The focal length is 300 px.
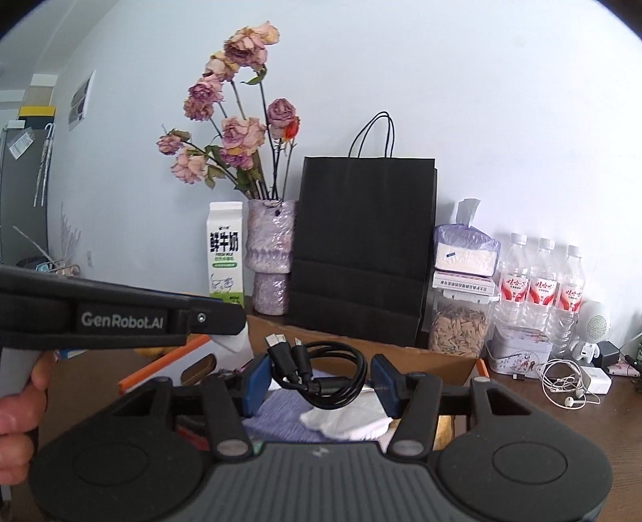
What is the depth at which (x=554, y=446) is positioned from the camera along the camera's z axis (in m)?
0.04

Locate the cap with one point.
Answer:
(235, 342)

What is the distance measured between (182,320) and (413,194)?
43.4 centimetres

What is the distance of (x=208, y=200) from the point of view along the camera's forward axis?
0.78 metres

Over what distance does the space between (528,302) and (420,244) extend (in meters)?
0.24

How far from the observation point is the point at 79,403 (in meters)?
0.26

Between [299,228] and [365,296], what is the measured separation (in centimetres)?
17.8

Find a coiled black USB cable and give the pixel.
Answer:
[335,372]

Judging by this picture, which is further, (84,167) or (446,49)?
(84,167)

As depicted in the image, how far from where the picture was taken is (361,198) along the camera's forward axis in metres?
0.50

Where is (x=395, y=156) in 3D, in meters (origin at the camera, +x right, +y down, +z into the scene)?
(0.147, -0.268, 0.548)

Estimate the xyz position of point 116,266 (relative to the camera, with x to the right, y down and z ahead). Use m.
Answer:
(-0.923, -0.104, 1.109)

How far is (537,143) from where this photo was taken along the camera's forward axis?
0.41m

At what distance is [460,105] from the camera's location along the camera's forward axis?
463mm

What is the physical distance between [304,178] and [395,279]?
0.822 ft

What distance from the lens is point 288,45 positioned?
0.57 meters

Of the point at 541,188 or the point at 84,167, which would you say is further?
the point at 84,167

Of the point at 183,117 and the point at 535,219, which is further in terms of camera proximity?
the point at 183,117

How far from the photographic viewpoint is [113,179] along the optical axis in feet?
3.32
